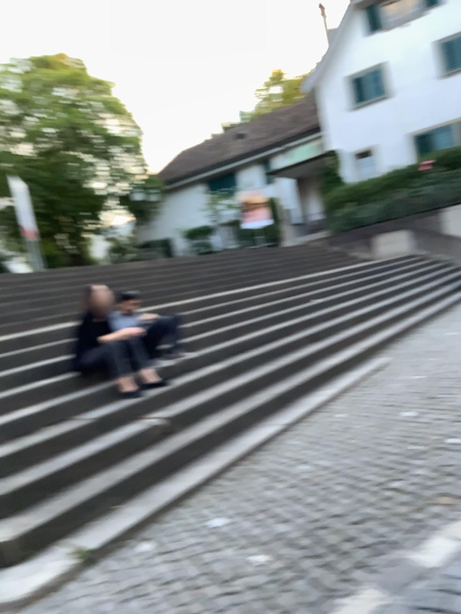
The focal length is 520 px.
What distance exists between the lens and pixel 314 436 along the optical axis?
4.18 m

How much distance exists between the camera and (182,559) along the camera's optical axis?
8.84 feet

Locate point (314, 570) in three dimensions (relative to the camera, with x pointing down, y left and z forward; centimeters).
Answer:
(125, -39, 238)

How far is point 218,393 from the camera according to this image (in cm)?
498

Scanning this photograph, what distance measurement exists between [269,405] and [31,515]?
8.06 feet

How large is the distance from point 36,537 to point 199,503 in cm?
97

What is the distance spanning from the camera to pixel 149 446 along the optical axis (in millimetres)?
4012

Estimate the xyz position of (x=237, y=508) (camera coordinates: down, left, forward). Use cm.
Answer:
(127, -5, 314)

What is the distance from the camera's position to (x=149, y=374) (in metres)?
5.00

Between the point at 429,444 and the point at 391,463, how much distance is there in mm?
393

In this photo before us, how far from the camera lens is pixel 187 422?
4.50 meters

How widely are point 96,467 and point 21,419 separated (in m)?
0.86

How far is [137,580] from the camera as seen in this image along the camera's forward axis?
101 inches

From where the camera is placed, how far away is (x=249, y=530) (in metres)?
2.86

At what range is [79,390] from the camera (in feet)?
15.2

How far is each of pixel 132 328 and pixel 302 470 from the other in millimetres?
2158

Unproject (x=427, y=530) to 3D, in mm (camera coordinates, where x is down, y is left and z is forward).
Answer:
(1136, -978, 2553)
